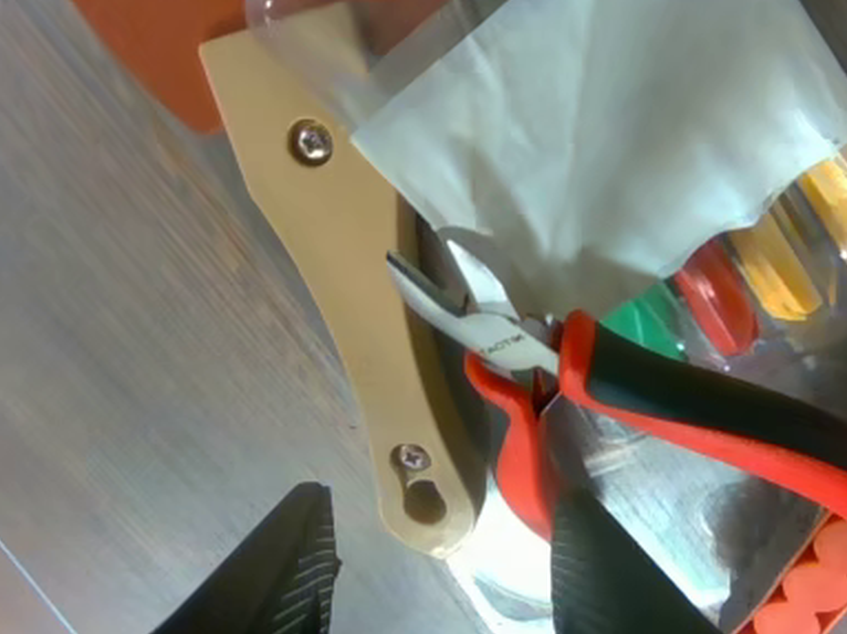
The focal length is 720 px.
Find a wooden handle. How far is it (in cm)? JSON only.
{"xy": [339, 215], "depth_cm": 14.7}
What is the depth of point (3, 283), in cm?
20.5
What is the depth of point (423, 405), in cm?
16.1
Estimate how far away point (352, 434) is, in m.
0.194
